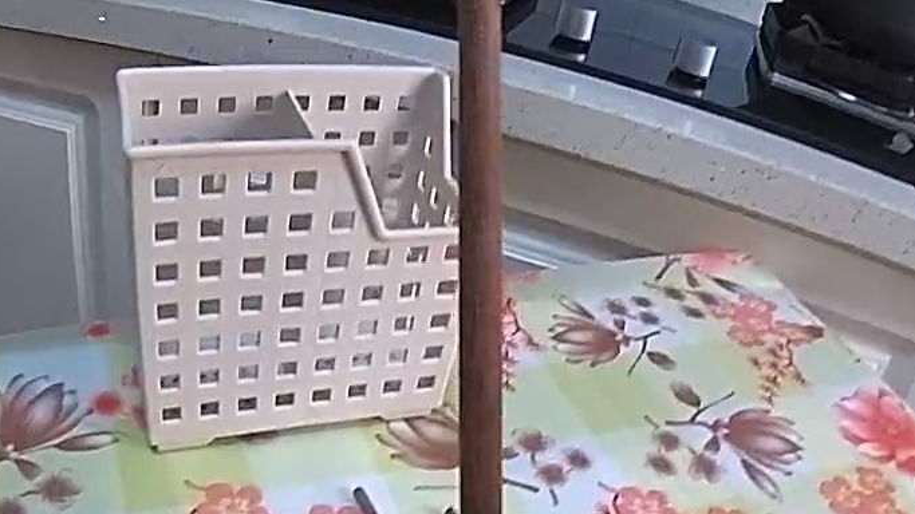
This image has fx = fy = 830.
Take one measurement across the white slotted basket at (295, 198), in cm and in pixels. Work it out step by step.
Physical size ≈ 15.8 cm
Edge pixels: (281, 67), (312, 423)
Size in pixels = sqrt((312 - 281)^2 + (423 - 67)^2) = 357 px
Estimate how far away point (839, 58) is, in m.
0.68
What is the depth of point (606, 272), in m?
0.55
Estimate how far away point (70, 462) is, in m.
0.32
